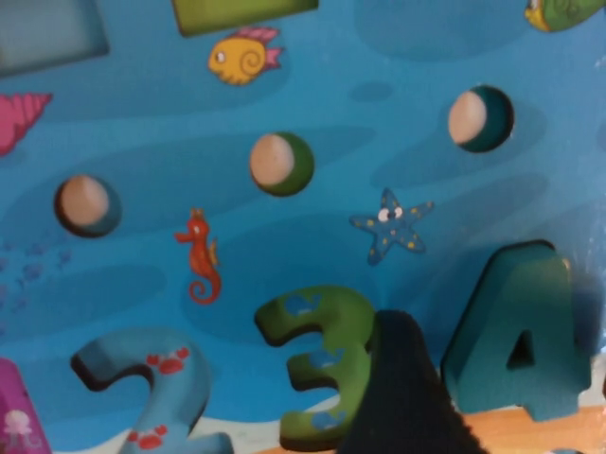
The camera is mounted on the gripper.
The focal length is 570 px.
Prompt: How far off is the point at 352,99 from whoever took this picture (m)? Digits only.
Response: 0.108

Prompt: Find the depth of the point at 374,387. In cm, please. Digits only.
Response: 8.0

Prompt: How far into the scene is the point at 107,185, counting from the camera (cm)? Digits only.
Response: 11.1

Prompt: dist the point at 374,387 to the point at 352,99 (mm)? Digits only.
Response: 54

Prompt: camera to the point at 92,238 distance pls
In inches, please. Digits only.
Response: 4.5

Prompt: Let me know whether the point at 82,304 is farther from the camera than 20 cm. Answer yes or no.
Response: No

